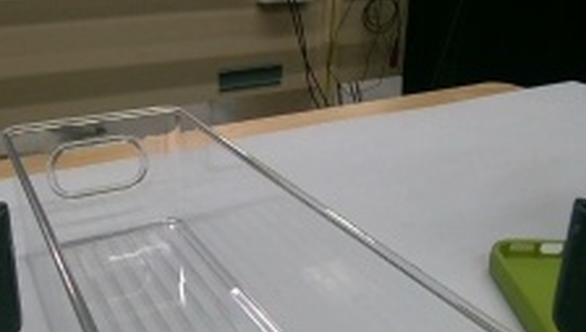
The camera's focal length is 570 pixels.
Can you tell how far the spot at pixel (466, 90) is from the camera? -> Approximately 737 mm
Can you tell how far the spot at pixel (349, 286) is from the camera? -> Approximately 209 mm
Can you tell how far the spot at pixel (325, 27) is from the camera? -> Approximately 1738 mm
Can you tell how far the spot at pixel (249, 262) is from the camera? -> Approximately 279 mm
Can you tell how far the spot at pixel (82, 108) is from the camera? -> Approximately 1437 mm
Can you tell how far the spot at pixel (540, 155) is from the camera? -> Approximately 490 mm
